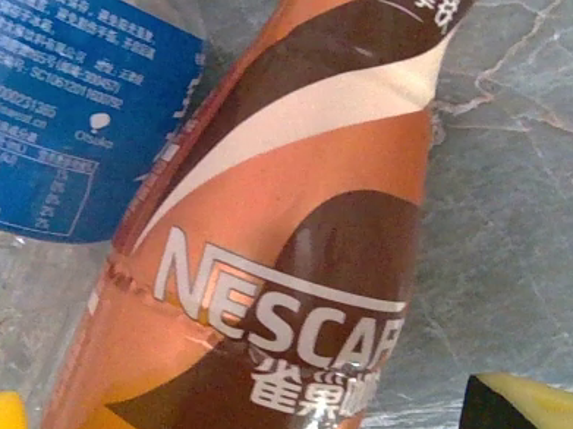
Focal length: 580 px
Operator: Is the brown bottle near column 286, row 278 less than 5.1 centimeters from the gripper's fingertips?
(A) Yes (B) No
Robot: (A) Yes
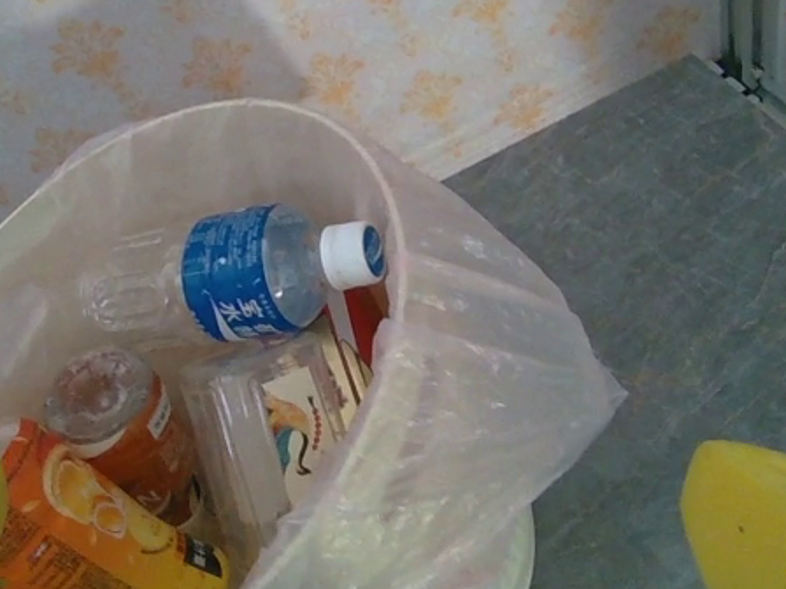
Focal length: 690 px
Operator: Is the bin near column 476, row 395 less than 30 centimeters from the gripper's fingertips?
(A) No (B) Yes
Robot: (B) Yes
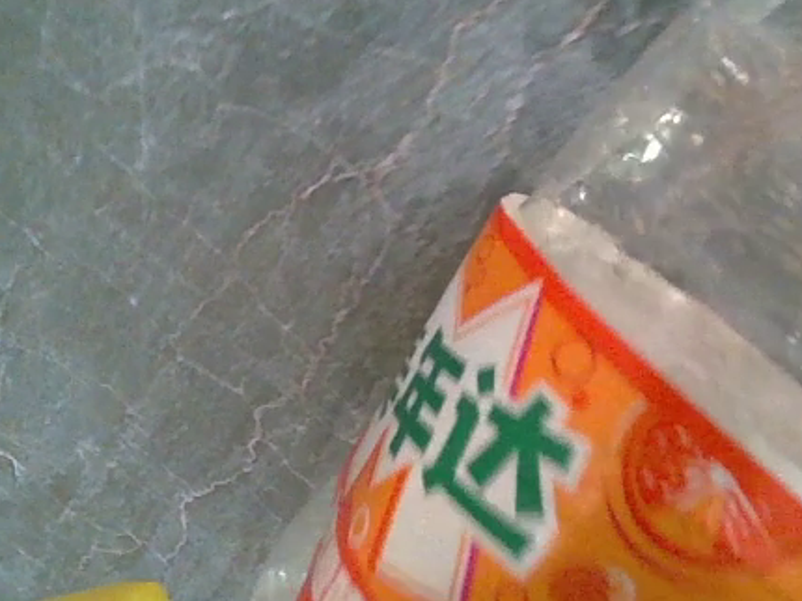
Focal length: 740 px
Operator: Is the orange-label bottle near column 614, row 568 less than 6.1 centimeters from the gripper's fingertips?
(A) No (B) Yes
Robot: (B) Yes
